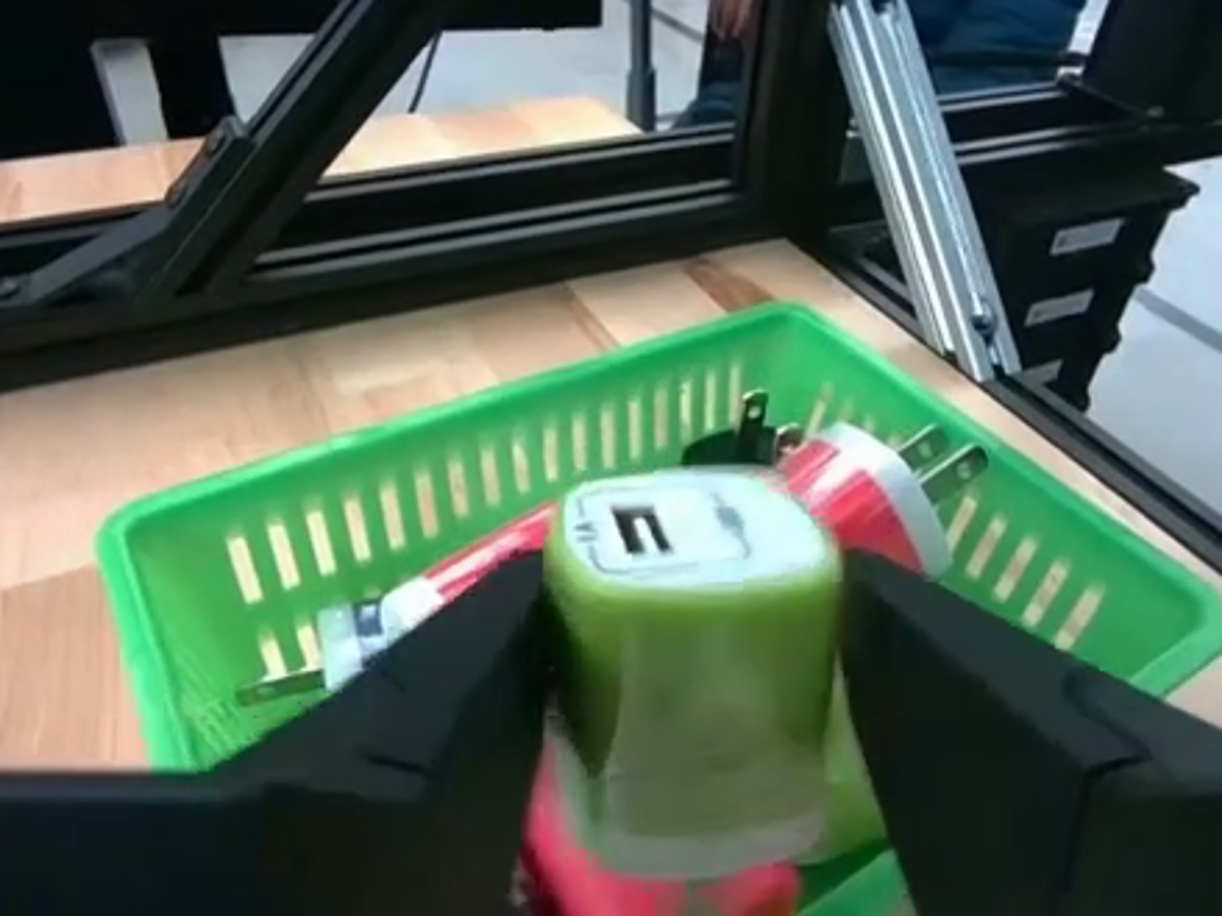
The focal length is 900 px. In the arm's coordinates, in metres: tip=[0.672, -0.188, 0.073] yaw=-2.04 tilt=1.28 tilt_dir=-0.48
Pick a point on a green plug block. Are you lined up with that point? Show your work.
Green plug block: at (694, 613)
Going straight down, the gripper lands at: (700, 580)
Offset right in the picture ~ -0.003 m
Offset up in the picture ~ -0.020 m
Picture right, in the arm's axes = (cos(yaw), sin(yaw)) = (cos(-2.04), sin(-2.04)) = (-0.452, -0.892)
Picture up, in the arm's axes = (-sin(yaw), cos(yaw)) = (0.892, -0.452)
Move = offset right * picture right + offset up * picture up = -0.003 * (-0.452, -0.892) + (-0.020) * (0.892, -0.452) = (-0.016, 0.012) m
New position = tip + move = (0.672, -0.188) + (-0.016, 0.012) = (0.656, -0.176) m
Distance to move = sqrt((-0.016)**2 + 0.012**2) = 0.02000 m
Lined up (within 0.02 m)? 0.02000 >= 0.02, so no
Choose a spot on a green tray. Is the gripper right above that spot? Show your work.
Green tray: at (224, 541)
Going straight down, the gripper lands at: (700, 580)
Offset right in the picture ~ -0.075 m
Offset up in the picture ~ 0.033 m
Picture right, in the arm's axes = (cos(yaw), sin(yaw)) = (cos(-2.04), sin(-2.04)) = (-0.452, -0.892)
Picture up, in the arm's axes = (-sin(yaw), cos(yaw)) = (0.892, -0.452)
Move = offset right * picture right + offset up * picture up = -0.075 * (-0.452, -0.892) + 0.033 * (0.892, -0.452) = (0.063, 0.052) m
New position = tip + move = (0.672, -0.188) + (0.063, 0.052) = (0.735, -0.136) m
Distance to move = sqrt(0.063**2 + 0.052**2) = 0.082 m
Lined up (within 0.02 m)? 0.082 >= 0.02, so no
